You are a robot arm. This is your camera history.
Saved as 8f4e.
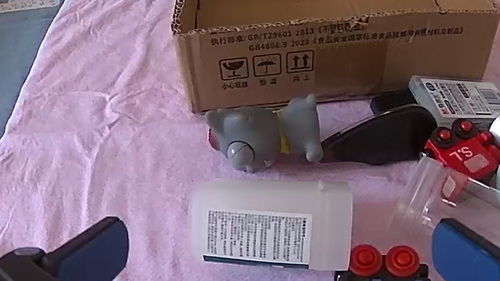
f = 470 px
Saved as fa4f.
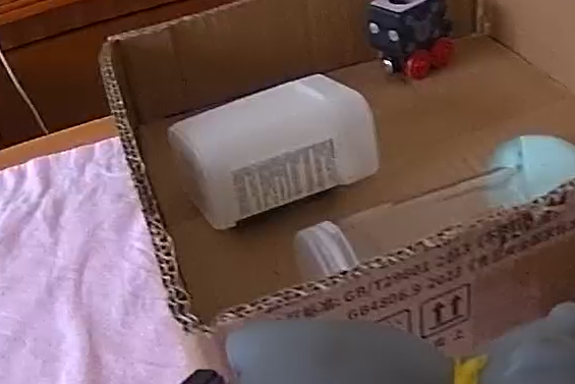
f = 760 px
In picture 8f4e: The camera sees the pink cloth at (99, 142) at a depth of 34 cm.
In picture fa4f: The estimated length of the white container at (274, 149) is 9 cm.
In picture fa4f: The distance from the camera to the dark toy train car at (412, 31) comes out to 43 cm.
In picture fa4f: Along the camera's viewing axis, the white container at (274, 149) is 33 cm out.
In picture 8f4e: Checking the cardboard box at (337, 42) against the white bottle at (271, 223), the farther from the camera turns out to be the cardboard box.
